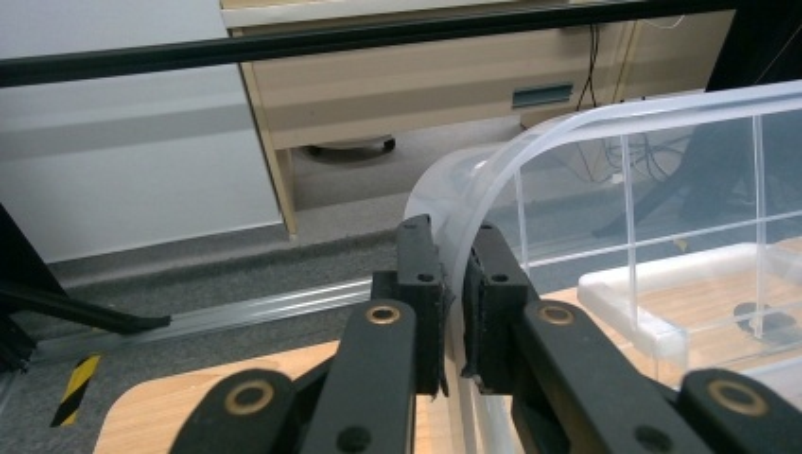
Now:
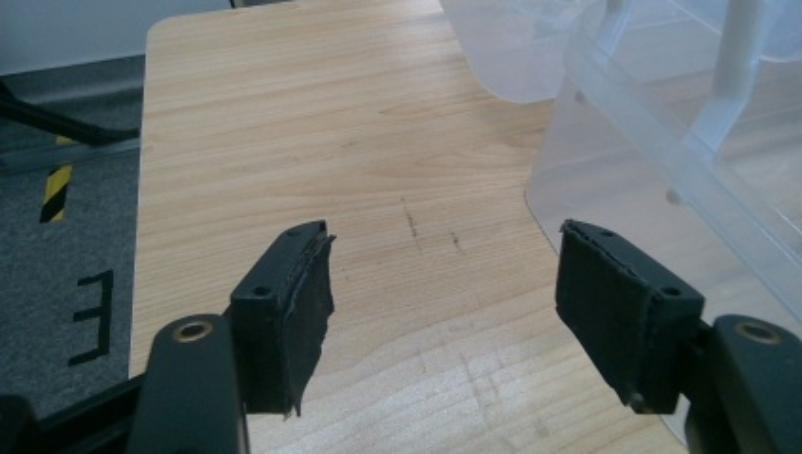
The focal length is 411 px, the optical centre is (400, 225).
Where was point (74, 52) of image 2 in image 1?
[131, 238]
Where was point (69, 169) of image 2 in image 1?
[96, 360]
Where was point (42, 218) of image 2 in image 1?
[54, 421]
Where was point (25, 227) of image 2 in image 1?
[35, 433]
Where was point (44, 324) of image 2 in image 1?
out of view
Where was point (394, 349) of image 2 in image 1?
out of view
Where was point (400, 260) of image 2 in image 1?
out of view
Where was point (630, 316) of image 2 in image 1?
on the gripper
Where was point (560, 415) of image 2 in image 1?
out of view
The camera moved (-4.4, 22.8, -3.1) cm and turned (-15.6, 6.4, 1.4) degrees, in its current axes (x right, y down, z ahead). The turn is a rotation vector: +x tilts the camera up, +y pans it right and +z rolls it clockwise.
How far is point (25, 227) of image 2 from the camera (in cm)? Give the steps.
In image 1: (35, 433)
Lens distortion: small
Without the rotation = (35, 433) rotated by (15.6, -6.4, -1.4) degrees = (-8, 330)
Parallax in y = 330 - 227 = 103 px
Pixels from centre = 330 - 225 = 105 px
Depth = (focal length * move down - pixels from centre * move ahead) / parallax = (411 * 22.8 - 105 * (-3.1)) / 103 = (9370.8 - (-325.5)) / 103 = 9696.3 / 103 = 94.1 cm
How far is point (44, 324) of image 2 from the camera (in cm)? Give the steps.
In image 1: out of view, so can't triangulate
Depth ~ 80.3 cm
